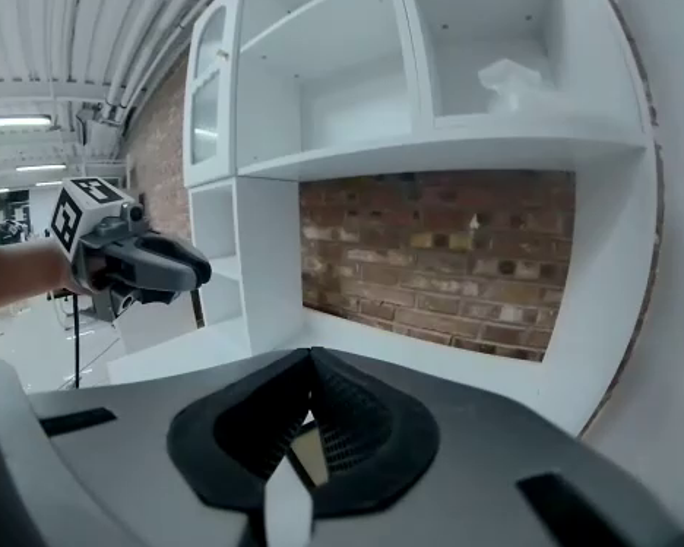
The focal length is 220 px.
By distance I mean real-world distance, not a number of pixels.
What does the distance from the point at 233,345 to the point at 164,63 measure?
2400mm

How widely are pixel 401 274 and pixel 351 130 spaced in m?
0.430

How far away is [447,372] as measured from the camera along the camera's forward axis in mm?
547

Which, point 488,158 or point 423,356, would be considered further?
point 423,356

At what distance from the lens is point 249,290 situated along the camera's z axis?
0.544m

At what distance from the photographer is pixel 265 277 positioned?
585 mm

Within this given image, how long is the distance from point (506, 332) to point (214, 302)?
0.936m

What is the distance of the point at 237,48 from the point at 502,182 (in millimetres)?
741

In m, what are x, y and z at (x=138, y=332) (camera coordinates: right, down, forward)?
(-1.116, 0.375, 0.926)

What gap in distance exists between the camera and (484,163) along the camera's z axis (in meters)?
0.358

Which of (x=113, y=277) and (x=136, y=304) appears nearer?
(x=113, y=277)

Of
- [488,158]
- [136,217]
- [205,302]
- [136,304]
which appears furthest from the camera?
[136,304]

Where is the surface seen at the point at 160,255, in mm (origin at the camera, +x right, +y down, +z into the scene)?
(-182, -14, 178)

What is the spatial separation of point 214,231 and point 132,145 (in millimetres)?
3131

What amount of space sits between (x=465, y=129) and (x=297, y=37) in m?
0.445

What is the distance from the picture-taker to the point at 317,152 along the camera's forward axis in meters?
0.326

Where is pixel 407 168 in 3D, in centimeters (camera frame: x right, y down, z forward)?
(15.5, -23.5, 46.7)

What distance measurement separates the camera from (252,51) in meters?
0.350

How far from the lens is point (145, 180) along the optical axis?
169.9cm

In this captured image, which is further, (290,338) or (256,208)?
(290,338)

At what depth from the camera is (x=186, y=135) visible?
1.692 feet

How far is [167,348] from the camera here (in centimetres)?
58.6

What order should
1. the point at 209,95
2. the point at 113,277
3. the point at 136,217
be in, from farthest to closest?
the point at 209,95, the point at 136,217, the point at 113,277
